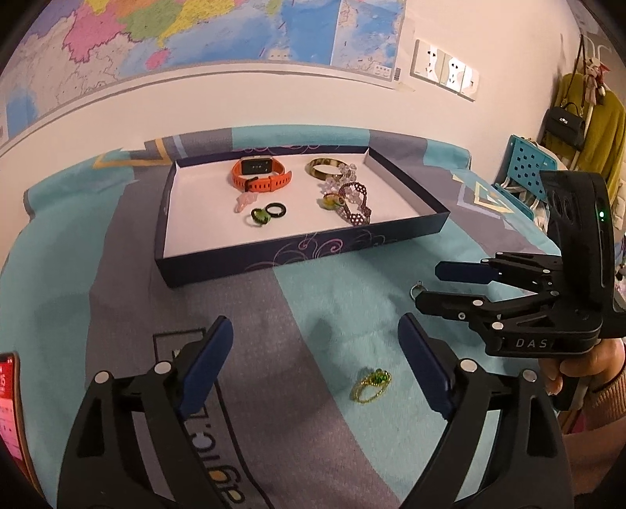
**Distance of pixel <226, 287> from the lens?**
Approximately 0.174 metres

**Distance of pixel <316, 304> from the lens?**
Approximately 0.176 metres

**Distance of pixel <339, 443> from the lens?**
Approximately 0.104 metres

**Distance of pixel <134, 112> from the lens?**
Approximately 0.240 metres

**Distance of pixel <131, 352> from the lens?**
Approximately 0.118 metres

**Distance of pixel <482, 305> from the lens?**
Approximately 0.122 metres

